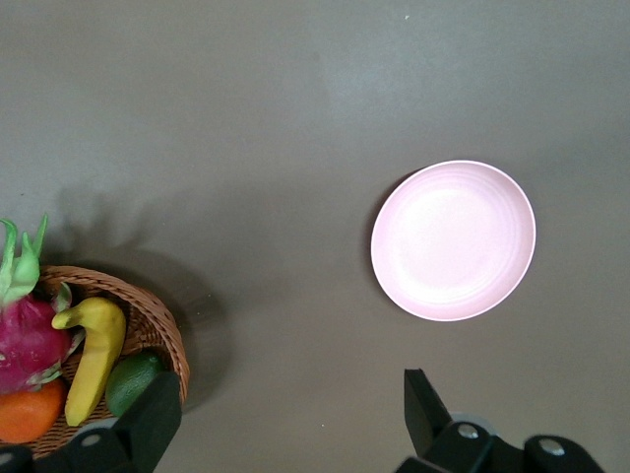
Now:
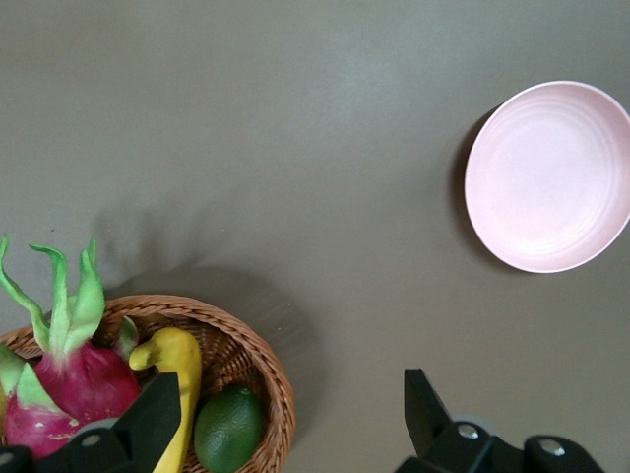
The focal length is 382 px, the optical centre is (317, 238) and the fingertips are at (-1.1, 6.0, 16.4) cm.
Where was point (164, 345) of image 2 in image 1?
[86, 312]
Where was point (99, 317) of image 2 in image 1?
[34, 282]
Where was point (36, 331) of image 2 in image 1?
out of view
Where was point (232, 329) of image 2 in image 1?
[147, 311]
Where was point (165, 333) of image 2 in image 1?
[91, 303]
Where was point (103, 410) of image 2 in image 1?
[28, 352]
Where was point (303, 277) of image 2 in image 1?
[225, 276]
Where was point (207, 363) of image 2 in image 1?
[131, 328]
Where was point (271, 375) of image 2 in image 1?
[172, 353]
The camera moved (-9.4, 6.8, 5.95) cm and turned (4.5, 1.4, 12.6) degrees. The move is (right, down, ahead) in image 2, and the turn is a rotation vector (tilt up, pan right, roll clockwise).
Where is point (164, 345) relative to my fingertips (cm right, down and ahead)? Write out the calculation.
Match in image 1: (86, 312)
Lens distortion: small
Without the rotation = (86, 312) rotated by (-4.5, -1.4, -12.6) degrees = (93, 397)
Parallax in x = 93 - 164 = -71 px
Pixels from centre = 93 - 317 = -224 px
Depth = (focal length · move right - pixels from centre · move ahead) / parallax = (382 · (-9.4) - (-224) · 5.95) / (-71) = (-3590.8 - (-1332.8)) / (-71) = -2258 / (-71) = 31.8 cm
Right of the camera = (x - centre x) · depth / focal length = (164 - 317) · 31.8 / 382 = -12.7 cm
Down from the camera = (y - centre y) · depth / focal length = (345 - 238) · 31.8 / 382 = 8.9 cm
From the fingertips = (right, down, depth) - fingertips = (-12.7, 8.9, 31.8) - (-1.1, 6.0, 16.4) = (-11.6, 2.9, 15.4) cm
Between the fingers? no
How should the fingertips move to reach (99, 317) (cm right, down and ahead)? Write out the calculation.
Match in image 1: (34, 282)
Lens distortion: small
Without the rotation = (34, 282) rotated by (-4.5, -1.4, -12.6) degrees = (34, 378)
Parallax in x = 34 - 99 = -65 px
Pixels from centre = 34 - 317 = -283 px
Depth = (focal length · move right - pixels from centre · move ahead) / parallax = (382 · (-9.4) - (-283) · 5.95) / (-65) = (-3590.8 - (-1683.85)) / (-65) = -1906.95 / (-65) = 29.3 cm
Right of the camera ≈ -16.8 cm
Down from the camera ≈ 6.2 cm
From the fingertips = (right, down, depth) - fingertips = (-16.8, 6.2, 29.3) - (-1.1, 6.0, 16.4) = (-15.7, 0.2, 12.9) cm
Between the fingers? no
